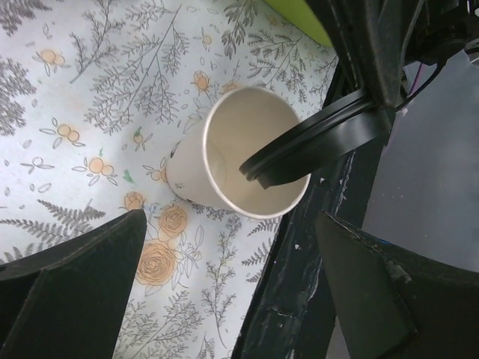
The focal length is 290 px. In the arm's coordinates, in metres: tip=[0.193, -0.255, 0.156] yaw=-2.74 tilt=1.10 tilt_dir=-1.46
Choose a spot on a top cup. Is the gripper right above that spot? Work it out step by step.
Top cup: at (250, 116)
Spot straight below the gripper: (157, 220)
Gap right in the image: about 0.040 m
Gap up in the image: about 0.076 m
Image right, in the arm's axes = (cos(yaw), sin(yaw)) = (cos(-2.74), sin(-2.74)) = (-0.920, -0.391)
Image up, in the arm's axes = (-sin(yaw), cos(yaw)) = (0.391, -0.920)
Move = gap right * image right + gap up * image up = 0.040 * (-0.920, -0.391) + 0.076 * (0.391, -0.920) = (-0.007, -0.086) m
Target = tip + move = (0.193, -0.255) + (-0.007, -0.086) = (0.186, -0.341) m
Distance to move = sqrt((-0.007)^2 + (-0.086)^2) = 0.086 m
Lined up (within 0.02 m)? 0.086 >= 0.02, so no
